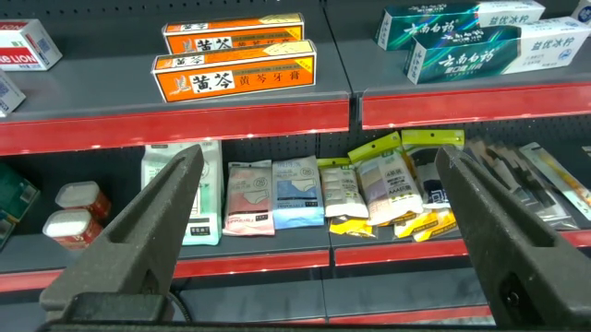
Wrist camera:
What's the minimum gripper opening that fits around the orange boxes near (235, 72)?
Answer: 5.0 cm
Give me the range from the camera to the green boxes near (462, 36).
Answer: 36.3 cm
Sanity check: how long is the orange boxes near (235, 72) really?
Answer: 18.1 cm
